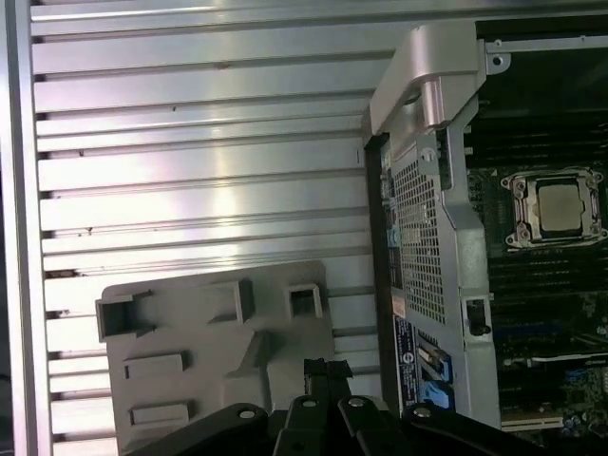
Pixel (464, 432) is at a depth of 101 millimetres.
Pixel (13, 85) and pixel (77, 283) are 210 millimetres apart.
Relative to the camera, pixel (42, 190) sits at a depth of 371 millimetres.
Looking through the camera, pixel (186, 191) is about 375 millimetres away.
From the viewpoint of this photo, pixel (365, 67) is 381 millimetres away.
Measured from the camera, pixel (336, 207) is 376 millimetres away.
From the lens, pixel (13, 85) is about 374 millimetres away.
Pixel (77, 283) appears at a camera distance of 369 millimetres.
